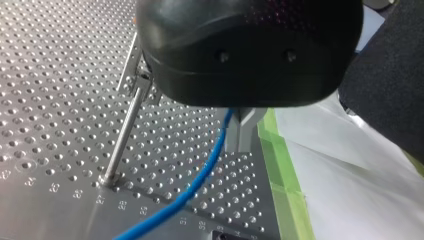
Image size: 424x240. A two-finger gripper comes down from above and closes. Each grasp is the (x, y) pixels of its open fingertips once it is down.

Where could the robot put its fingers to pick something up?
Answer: [[168, 202], [216, 167]]

